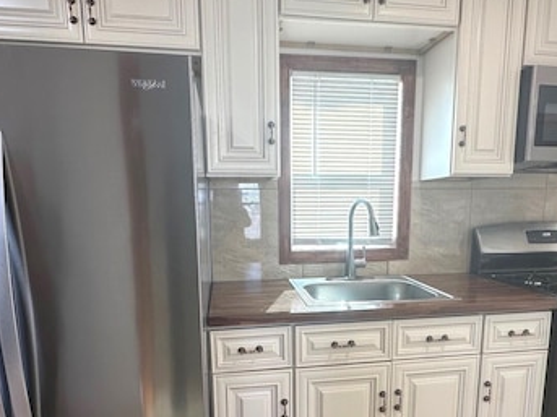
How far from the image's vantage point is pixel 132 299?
1282 millimetres

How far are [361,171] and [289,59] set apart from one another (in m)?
0.68

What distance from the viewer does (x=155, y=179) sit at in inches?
51.0

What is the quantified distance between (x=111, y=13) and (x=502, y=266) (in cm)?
224

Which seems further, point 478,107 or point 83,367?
point 478,107

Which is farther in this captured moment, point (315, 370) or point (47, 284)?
point (315, 370)

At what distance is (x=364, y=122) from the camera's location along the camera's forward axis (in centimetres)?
246

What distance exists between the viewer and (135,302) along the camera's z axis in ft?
4.21

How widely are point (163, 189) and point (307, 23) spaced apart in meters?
1.12

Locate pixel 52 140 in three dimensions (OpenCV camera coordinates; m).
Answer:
(-0.60, -0.17, 1.24)

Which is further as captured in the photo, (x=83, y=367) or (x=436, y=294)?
(x=436, y=294)

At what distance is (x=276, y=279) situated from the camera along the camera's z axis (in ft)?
7.64

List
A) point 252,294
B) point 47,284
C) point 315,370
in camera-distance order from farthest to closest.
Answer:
point 252,294 → point 315,370 → point 47,284

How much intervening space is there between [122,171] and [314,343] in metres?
0.95

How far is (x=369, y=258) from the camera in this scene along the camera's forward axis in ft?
7.98

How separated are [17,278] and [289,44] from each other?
5.56 ft

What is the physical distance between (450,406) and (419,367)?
0.25 metres

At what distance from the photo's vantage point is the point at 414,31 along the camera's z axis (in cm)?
214

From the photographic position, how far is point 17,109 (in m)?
1.23

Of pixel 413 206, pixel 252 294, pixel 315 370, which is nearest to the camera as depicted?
pixel 315 370

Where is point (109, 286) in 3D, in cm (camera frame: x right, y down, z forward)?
(-48, 23, 127)

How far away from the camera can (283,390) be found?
5.51 feet

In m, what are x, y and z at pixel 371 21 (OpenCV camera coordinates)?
(0.40, -0.77, 2.01)
